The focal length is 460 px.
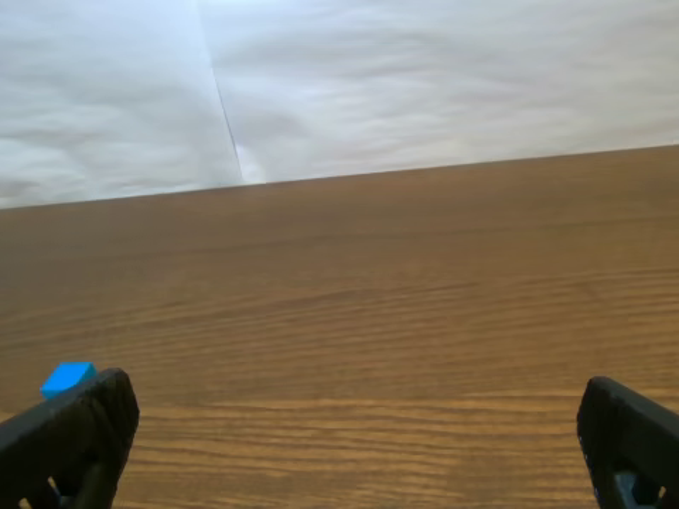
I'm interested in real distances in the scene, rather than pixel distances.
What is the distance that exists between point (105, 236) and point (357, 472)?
1.548 feet

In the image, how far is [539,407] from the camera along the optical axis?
0.287 metres

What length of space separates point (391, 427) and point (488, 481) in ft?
0.216

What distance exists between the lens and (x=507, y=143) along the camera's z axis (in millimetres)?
594

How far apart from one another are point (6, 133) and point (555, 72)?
2.413 feet

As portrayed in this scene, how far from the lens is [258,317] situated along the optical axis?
0.409 m

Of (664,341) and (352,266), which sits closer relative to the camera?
(664,341)

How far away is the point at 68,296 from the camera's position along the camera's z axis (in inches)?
19.17

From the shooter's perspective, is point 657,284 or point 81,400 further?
point 657,284

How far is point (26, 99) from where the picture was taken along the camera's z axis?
63.3 cm

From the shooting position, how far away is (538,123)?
22.66 inches

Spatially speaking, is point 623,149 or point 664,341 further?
point 623,149

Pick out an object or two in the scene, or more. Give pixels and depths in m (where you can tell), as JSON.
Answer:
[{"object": "blue cube", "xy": [65, 378]}, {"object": "pale wall", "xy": [471, 71], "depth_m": 0.550}]

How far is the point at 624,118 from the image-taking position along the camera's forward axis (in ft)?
1.837

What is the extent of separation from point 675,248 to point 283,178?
46.8cm

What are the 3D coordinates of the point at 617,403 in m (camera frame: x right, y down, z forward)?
(0.052, 0.028, 0.083)

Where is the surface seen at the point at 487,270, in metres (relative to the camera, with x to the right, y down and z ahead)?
(0.134, 0.015, 0.416)

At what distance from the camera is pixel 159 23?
560 millimetres
